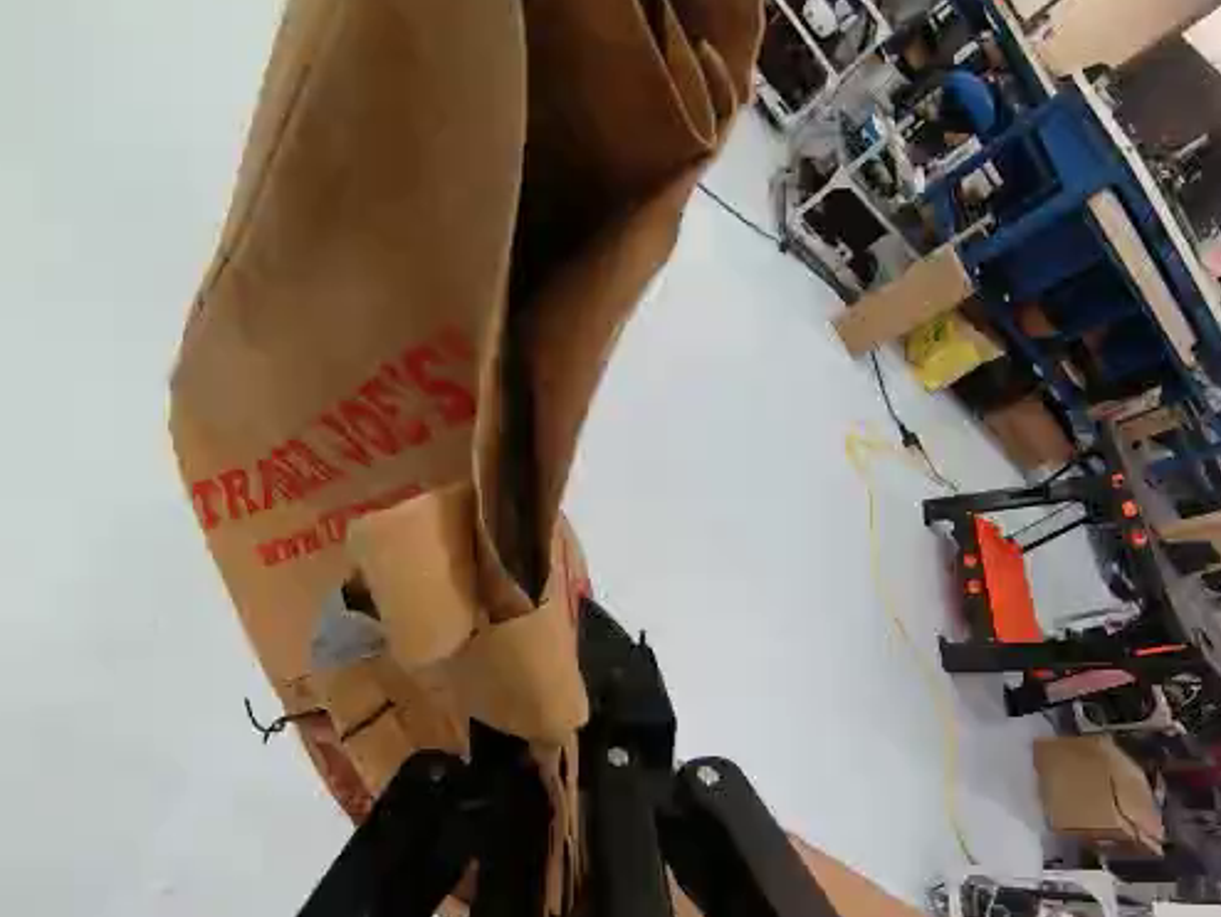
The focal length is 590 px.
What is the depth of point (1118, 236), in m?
2.231
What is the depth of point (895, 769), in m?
1.689
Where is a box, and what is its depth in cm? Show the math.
Location: (1096, 789)
Edges: (1094, 735), (1102, 846)
Apparent span = sqrt((1102 - 1094)**2 + (846 - 735)**2) = 111 px
Actual span ~ 38.5 cm
Depth = focal length * actual span / apparent span = 590 * 38.5 / 111 = 204.6 cm
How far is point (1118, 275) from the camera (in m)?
2.515
